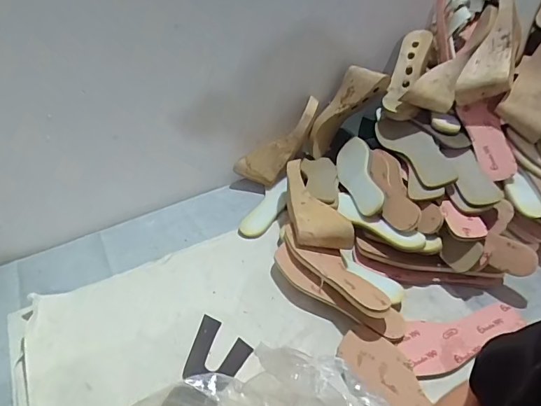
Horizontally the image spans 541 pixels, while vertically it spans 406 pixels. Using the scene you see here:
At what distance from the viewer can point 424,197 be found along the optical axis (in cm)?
69.7

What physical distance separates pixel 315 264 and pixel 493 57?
0.447 m

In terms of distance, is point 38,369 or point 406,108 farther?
point 406,108

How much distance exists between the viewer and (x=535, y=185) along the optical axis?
705 millimetres

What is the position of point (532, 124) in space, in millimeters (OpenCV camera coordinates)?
(437, -130, 708)

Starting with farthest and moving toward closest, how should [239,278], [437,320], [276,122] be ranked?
1. [276,122]
2. [239,278]
3. [437,320]

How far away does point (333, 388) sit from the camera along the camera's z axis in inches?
13.95

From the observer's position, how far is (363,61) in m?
1.184

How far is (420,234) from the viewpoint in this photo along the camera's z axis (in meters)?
0.685

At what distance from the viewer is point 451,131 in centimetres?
76.2

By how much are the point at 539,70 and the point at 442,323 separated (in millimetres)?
431

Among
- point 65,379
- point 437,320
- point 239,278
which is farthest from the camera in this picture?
point 239,278

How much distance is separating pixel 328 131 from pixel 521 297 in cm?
47.2

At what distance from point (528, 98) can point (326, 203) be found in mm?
370

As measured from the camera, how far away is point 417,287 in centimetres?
70.1

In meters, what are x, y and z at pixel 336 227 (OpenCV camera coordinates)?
(0.109, 0.039, 0.692)

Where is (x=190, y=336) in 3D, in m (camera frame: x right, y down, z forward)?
(-0.121, 0.202, 0.644)

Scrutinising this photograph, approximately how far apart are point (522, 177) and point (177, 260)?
23.80 inches

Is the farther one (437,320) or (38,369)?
(437,320)

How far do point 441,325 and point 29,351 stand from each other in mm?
603

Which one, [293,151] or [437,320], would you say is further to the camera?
[293,151]

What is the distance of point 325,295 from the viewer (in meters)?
0.658

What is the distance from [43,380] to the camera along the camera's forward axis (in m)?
0.583
